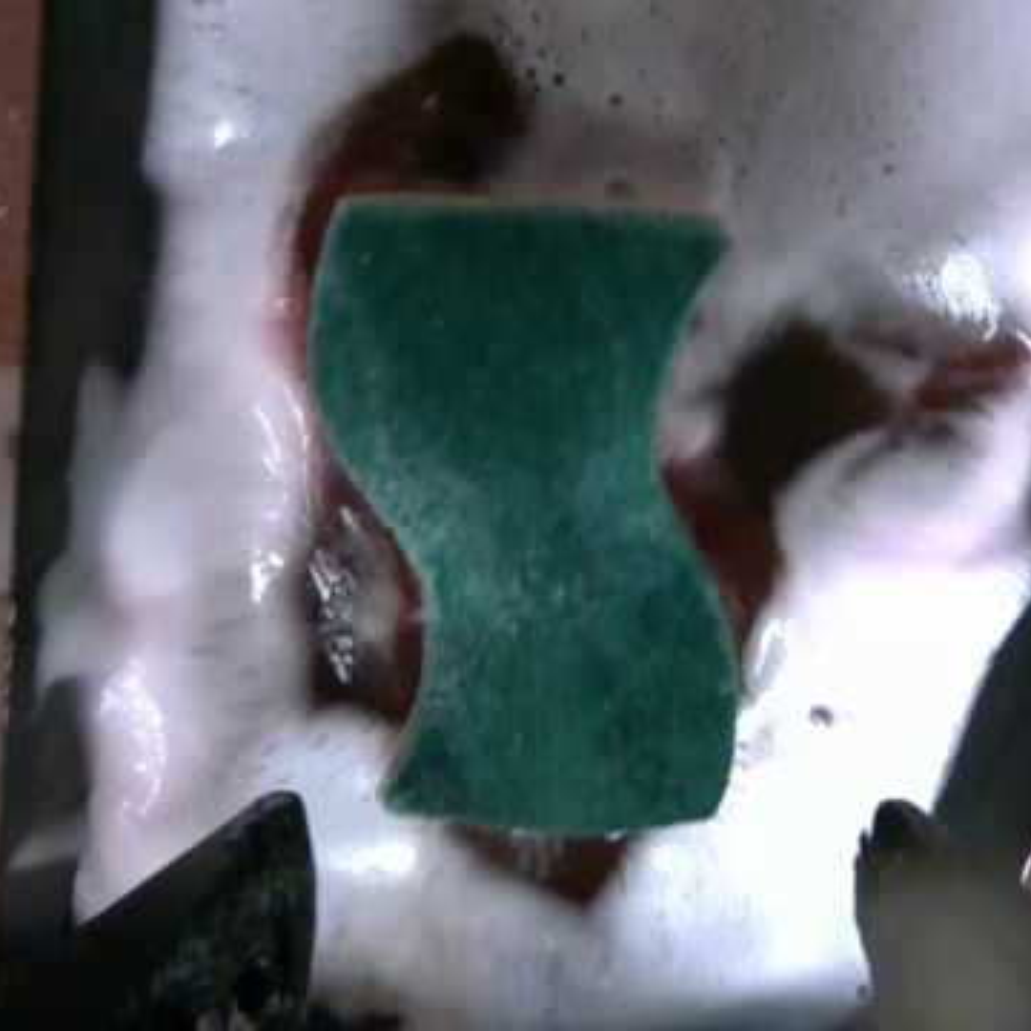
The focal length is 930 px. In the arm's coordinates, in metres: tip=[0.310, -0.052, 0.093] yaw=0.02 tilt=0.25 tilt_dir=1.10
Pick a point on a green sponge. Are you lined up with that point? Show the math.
Green sponge: pixel (528, 516)
Going straight down, the gripper lands at: (532, 607)
Gap right in the picture ≈ -0.001 m
Gap up in the picture ≈ 0.017 m
Picture right, in the arm's axes = (cos(yaw), sin(yaw)) = (cos(0.02), sin(0.02)) = (1.000, 0.020)
Picture up, in the arm's axes = (-sin(yaw), cos(yaw)) = (-0.020, 1.000)
Move = gap right × picture right + gap up × picture up = -0.001 × (1.000, 0.020) + 0.017 × (-0.020, 1.000) = (-0.001, 0.017) m
Target = tip + move = (0.310, -0.052) + (-0.001, 0.017) = (0.309, -0.035) m
Distance to move = √((-0.001)² + 0.017²) = 0.017 m
Lined up (within 0.02 m)? 0.017 < 0.02, so yes
